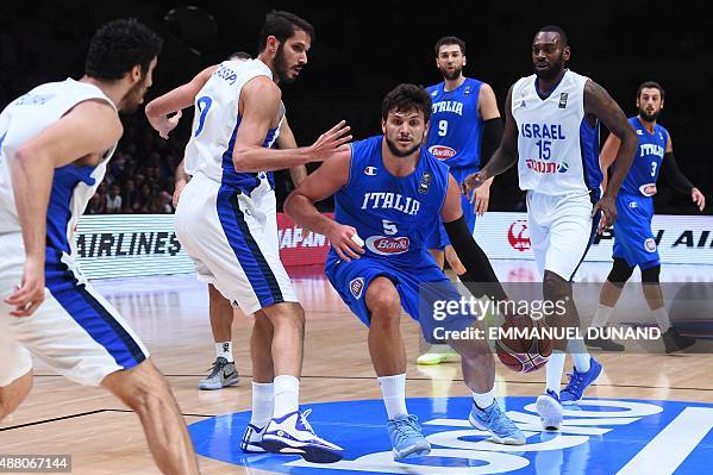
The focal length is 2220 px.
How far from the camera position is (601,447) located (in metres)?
10.1

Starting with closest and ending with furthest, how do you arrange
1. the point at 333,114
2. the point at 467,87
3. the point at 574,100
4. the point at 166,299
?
the point at 574,100
the point at 467,87
the point at 166,299
the point at 333,114

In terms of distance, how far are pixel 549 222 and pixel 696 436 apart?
2165mm

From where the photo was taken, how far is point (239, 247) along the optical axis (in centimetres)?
988

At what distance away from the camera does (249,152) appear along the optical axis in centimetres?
945

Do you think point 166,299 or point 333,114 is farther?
point 333,114

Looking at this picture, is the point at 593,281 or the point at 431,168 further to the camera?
the point at 593,281

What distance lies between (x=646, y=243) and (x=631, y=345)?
888mm

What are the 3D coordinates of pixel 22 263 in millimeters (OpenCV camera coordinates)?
(-1022, 80, 6776)

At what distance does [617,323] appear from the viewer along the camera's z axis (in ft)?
65.9

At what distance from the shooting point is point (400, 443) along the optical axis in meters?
9.53

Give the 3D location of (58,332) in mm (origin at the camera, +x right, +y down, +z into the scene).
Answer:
(-919, 294, 6846)

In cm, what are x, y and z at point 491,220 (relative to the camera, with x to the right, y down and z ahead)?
(232, -29, 3825)

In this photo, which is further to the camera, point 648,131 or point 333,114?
point 333,114

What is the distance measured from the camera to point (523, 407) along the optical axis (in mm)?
12251

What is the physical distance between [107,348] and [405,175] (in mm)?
3462

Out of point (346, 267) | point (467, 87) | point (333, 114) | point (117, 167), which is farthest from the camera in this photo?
point (333, 114)

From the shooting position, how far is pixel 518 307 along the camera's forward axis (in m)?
11.4

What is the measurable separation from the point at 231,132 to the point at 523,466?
2.00 metres

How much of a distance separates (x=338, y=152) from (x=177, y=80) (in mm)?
35523

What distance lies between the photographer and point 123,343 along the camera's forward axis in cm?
696

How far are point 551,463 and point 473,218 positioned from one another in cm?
720

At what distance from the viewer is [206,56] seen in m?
45.3
